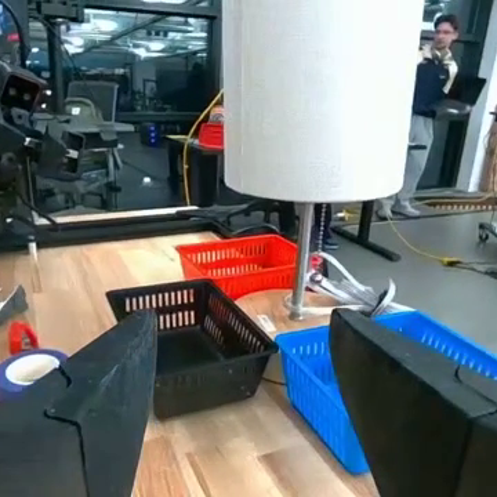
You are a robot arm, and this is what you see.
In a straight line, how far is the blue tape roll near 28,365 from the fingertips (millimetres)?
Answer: 328
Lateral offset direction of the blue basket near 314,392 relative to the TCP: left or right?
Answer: right
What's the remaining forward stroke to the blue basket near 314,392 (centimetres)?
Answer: 16.2
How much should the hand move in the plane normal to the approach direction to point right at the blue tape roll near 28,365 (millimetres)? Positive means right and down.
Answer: [-164, 171]
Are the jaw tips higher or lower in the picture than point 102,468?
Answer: higher
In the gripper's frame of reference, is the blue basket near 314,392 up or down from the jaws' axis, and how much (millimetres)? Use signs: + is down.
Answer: 148
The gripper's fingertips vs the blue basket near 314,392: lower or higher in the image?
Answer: higher
